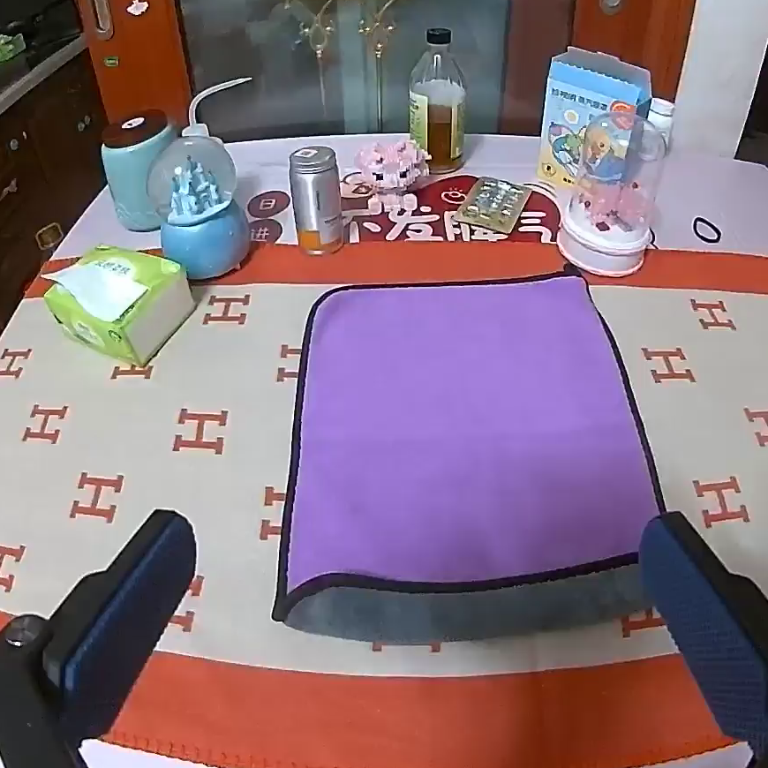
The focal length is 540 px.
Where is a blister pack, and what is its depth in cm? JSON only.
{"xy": [492, 202], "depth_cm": 65.4}
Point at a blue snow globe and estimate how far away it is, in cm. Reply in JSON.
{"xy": [204, 215], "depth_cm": 52.1}
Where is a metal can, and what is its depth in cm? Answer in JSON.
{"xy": [317, 199], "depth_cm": 54.2}
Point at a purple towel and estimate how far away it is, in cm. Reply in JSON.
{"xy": [468, 428], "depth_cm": 43.8}
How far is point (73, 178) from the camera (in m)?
1.588
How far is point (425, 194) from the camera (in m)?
0.673
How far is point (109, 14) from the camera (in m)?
0.631
